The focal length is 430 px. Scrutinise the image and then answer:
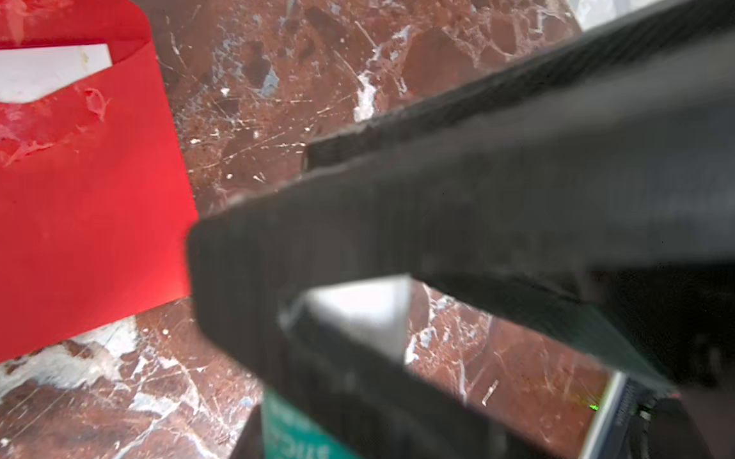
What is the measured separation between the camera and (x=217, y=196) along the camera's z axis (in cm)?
19.8

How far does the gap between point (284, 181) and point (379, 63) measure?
10.3cm

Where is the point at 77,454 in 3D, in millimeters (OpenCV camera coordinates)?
(-106, 76, 158)

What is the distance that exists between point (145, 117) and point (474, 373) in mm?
225

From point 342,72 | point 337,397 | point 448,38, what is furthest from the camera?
point 448,38

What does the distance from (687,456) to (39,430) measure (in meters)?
0.36

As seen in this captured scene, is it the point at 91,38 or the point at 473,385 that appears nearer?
the point at 91,38

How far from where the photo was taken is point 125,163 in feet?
0.57

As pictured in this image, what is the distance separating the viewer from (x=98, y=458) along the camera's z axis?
16.2 cm

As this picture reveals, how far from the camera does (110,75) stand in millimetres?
173

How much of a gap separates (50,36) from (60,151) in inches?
1.78

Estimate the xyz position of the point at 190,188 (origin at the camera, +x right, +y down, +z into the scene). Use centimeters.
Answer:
(-8.1, -1.8, 18.9)

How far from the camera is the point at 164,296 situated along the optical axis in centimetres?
17.8

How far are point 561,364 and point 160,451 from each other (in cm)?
26.2

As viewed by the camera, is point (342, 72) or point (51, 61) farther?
point (342, 72)

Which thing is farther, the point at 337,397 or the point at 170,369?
the point at 170,369

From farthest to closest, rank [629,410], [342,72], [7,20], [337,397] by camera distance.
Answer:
[629,410] > [342,72] > [7,20] > [337,397]

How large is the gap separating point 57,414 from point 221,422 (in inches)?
2.41

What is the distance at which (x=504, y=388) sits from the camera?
0.936 ft

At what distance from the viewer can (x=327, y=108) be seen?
240 millimetres

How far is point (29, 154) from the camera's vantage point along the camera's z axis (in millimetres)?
154

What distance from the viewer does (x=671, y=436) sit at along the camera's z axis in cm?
31.8

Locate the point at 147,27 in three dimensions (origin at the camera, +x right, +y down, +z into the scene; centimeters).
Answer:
(-9.9, -8.6, 18.0)
